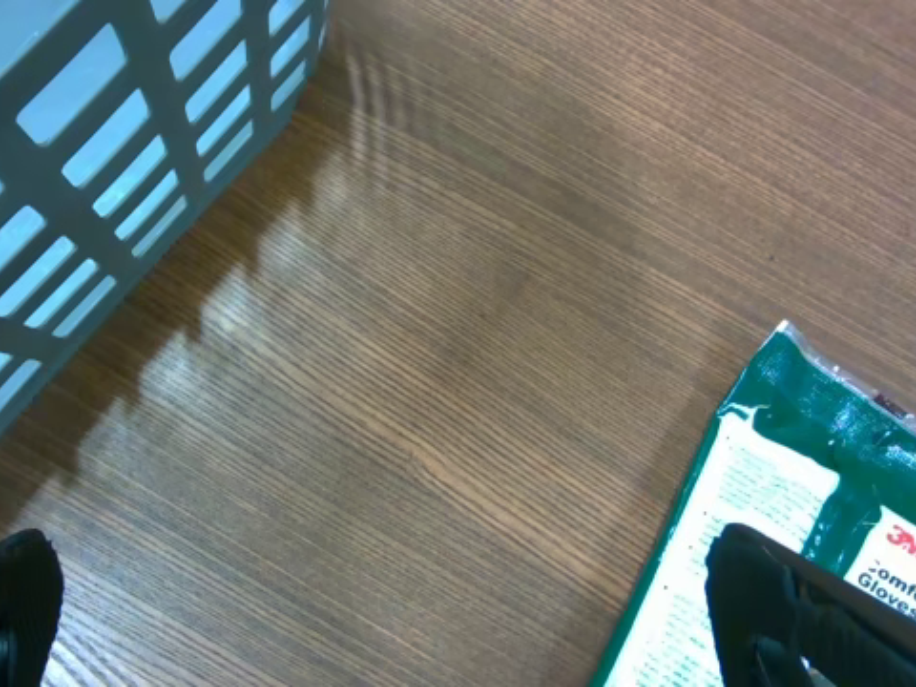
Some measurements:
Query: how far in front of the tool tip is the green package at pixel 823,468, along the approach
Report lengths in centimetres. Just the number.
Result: 13.7
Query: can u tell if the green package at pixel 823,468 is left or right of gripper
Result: right
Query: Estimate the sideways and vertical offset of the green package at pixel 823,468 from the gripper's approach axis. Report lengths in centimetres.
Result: 18.3 right, then 8.7 down
